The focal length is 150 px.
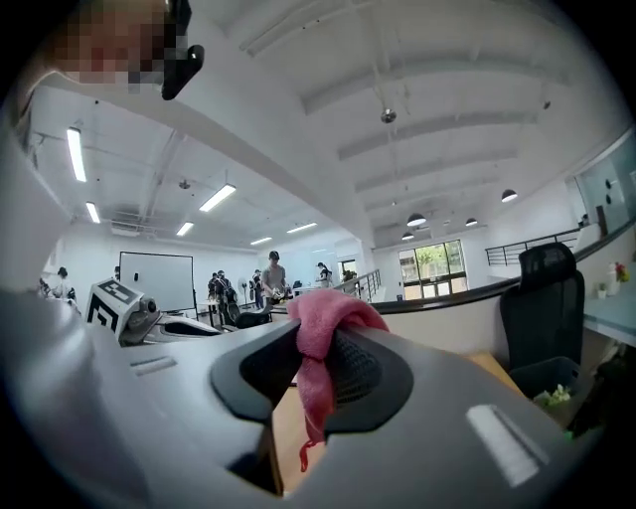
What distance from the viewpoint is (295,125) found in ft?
5.387

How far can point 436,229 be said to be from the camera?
215.01 inches

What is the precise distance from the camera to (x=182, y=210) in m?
3.838

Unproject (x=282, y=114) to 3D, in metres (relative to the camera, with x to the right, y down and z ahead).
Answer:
(-0.397, -1.565, 1.382)

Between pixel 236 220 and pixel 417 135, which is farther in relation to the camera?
pixel 236 220

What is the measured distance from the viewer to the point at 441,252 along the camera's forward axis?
17.839 ft

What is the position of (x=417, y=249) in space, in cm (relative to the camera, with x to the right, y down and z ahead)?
(454.5, 1.1, 599.9)

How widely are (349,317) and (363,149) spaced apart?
11.982ft

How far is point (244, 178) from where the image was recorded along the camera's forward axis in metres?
3.287

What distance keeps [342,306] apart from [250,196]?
4.689 metres

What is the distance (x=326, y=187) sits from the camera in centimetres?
228.6

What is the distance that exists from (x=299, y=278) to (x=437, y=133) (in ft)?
21.183

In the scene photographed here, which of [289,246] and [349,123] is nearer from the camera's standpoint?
[349,123]

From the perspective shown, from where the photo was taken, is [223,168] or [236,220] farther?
[236,220]

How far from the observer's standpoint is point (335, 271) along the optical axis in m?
5.728

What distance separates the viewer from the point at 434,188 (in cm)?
433.6

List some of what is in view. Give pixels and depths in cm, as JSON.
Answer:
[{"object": "cloth", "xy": [323, 317], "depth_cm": 9.4}]

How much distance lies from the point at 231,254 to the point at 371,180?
6.217 meters
